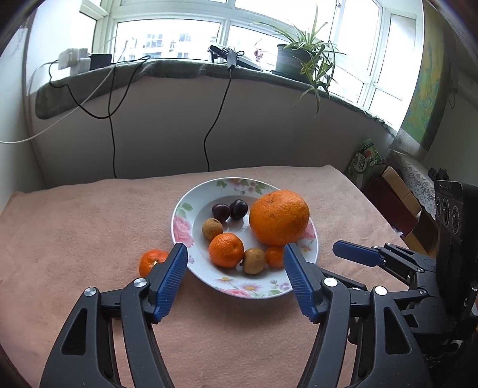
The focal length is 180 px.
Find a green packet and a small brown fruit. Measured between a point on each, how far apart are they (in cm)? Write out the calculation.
Green packet: pixel (361, 170), depth ≈ 70.0 cm
Small brown fruit: pixel (213, 228), depth ≈ 20.8 cm
Difference in the image plane ≈ 62.8 cm
Depth difference = 70.0 - 20.8 = 49.2 cm
Straight-line distance = √(difference in the image plane² + depth difference²) = √(62.8² + 49.2²) = 79.8 cm
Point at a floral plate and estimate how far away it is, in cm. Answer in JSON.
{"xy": [191, 212], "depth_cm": 22.6}
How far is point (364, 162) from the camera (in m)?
0.677
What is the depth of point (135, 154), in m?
0.383
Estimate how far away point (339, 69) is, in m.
1.162
